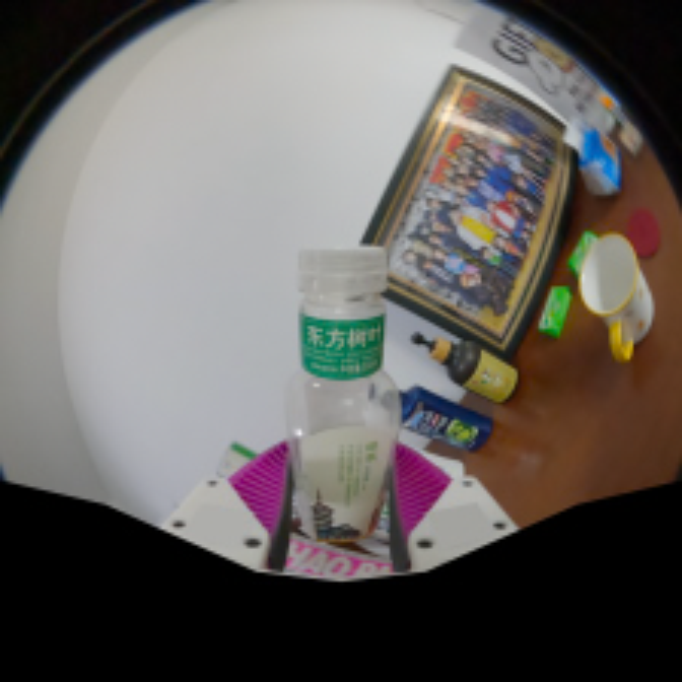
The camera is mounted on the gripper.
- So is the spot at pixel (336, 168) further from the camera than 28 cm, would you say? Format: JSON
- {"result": true}
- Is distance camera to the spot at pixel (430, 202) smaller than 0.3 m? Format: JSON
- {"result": false}
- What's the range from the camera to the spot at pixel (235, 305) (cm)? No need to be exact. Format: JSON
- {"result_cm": 56}
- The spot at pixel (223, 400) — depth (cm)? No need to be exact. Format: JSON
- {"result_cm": 62}
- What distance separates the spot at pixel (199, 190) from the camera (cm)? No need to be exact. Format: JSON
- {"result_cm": 49}
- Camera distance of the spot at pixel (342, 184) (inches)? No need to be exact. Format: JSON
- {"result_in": 18}
